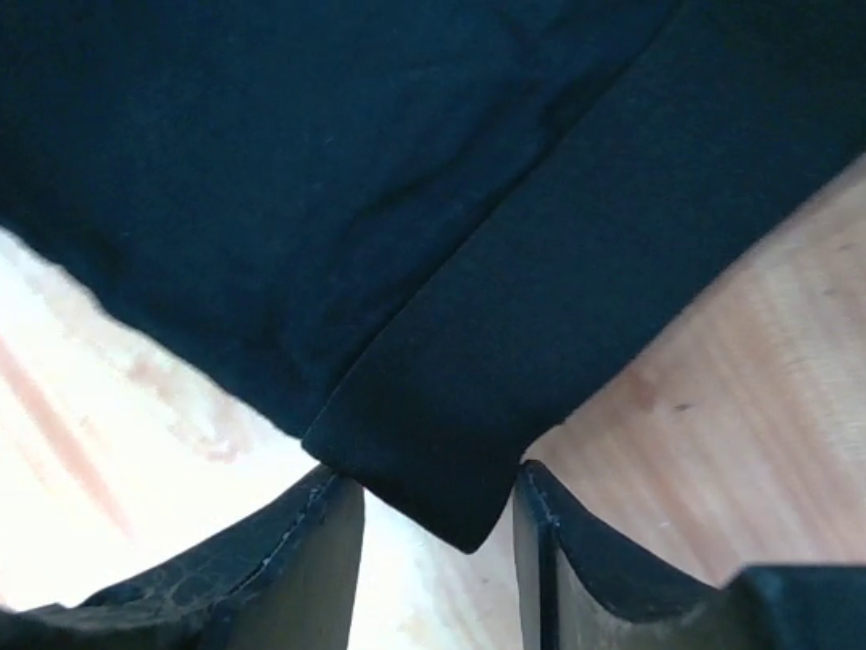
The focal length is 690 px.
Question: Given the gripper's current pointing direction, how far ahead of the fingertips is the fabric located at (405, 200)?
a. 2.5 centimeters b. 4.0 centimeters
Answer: b. 4.0 centimeters

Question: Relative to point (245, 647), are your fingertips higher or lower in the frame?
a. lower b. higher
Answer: b. higher

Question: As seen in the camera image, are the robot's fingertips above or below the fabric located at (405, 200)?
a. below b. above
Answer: a. below

